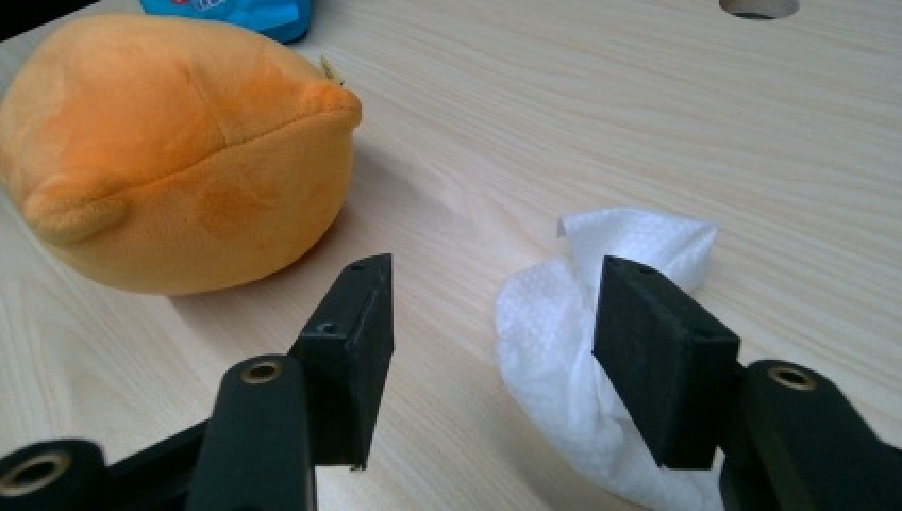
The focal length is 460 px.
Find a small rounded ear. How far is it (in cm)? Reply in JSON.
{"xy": [71, 211], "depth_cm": 13.6}
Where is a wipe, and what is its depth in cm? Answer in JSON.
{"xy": [552, 373], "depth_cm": 15.8}
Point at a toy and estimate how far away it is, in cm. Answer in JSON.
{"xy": [177, 126], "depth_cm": 14.8}
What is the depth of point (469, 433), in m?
0.165
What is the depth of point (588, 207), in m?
0.224
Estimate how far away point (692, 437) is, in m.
0.074
